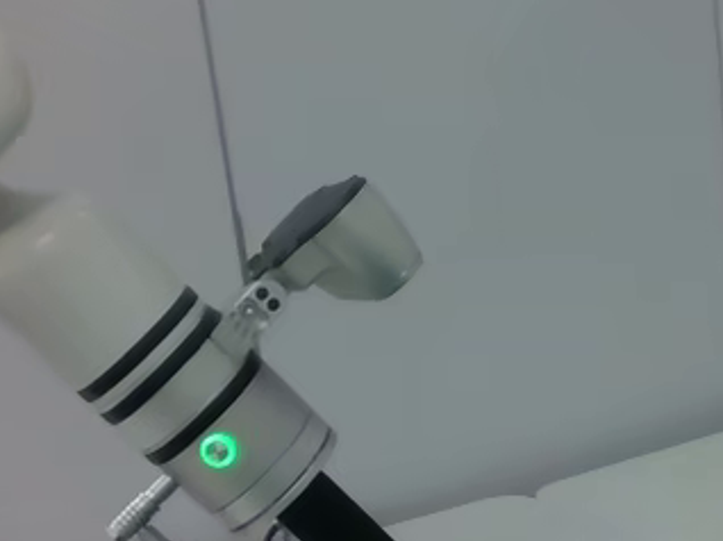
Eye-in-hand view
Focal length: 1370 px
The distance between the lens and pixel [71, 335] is 52.8 cm.
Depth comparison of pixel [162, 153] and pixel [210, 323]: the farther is pixel [162, 153].
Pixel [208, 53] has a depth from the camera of 88.3 cm.
